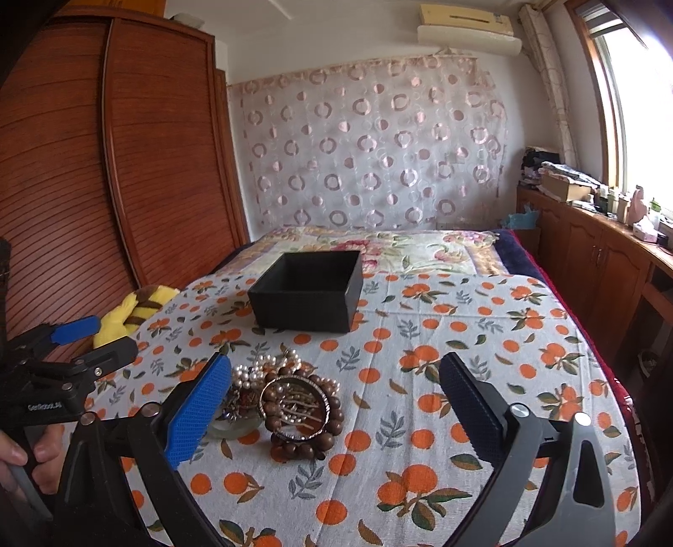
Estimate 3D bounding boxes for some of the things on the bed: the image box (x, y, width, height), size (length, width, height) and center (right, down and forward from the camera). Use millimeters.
- brown wooden bead bracelet: [258, 367, 86, 93]; [71, 68, 28]; [-30, 116, 189] mm

